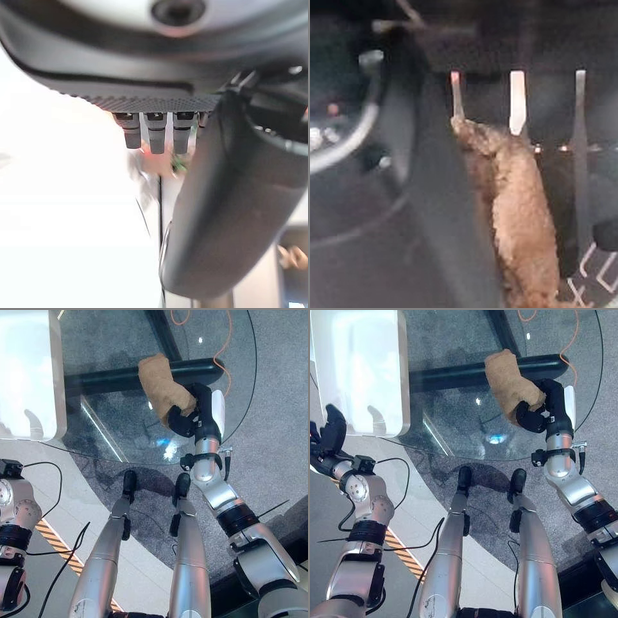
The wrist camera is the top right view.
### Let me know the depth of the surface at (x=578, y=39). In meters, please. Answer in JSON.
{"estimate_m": 0.065}

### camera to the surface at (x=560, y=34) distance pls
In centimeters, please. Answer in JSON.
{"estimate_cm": 6.4}

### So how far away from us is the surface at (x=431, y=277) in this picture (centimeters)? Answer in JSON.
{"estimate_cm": 6.7}

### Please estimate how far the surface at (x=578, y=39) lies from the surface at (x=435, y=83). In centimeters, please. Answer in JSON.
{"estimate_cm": 2.4}

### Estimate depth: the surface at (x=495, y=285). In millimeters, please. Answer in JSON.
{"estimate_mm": 81}

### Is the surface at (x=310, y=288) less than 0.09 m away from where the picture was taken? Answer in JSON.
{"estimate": true}

